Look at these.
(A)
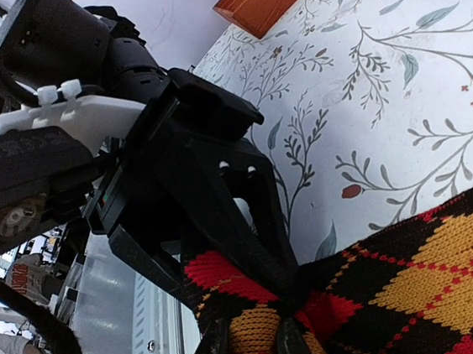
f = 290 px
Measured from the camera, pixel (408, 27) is 137 millimetres away.
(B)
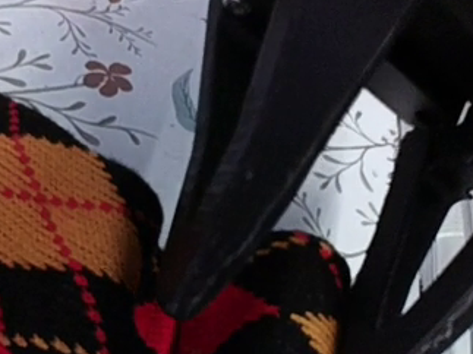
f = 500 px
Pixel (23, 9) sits 161 millimetres from the camera.
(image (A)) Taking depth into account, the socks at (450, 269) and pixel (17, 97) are 151 millimetres apart.
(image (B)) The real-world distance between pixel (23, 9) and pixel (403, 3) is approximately 140 millimetres.
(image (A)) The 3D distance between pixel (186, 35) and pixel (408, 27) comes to 588 millimetres.
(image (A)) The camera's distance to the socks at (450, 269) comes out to 65 millimetres.
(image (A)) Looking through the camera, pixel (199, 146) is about 110 millimetres away.
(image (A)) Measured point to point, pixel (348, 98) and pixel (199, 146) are 99 millimetres apart.
